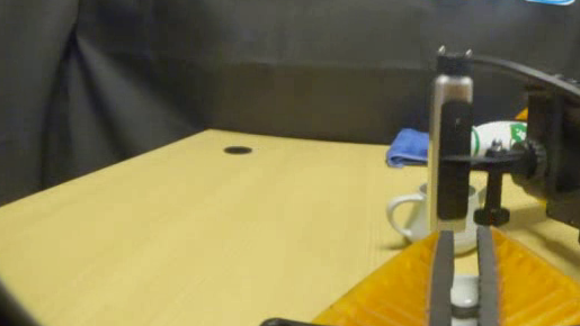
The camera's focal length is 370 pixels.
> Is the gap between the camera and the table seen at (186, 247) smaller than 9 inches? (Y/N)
N
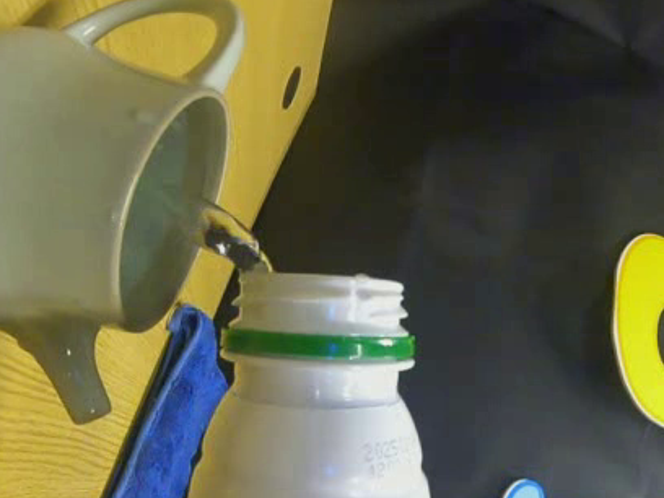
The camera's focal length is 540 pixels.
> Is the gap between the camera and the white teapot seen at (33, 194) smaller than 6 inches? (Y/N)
Y
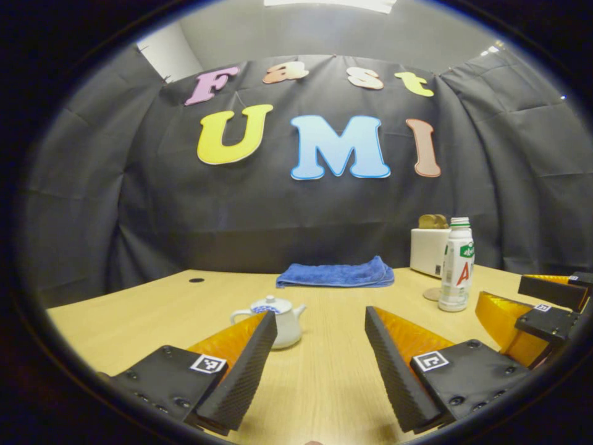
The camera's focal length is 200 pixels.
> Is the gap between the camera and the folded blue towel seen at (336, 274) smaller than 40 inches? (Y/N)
Y
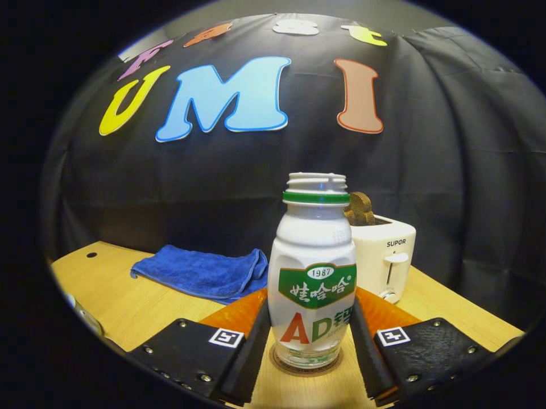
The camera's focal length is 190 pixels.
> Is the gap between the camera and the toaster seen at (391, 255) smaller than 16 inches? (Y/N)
Y
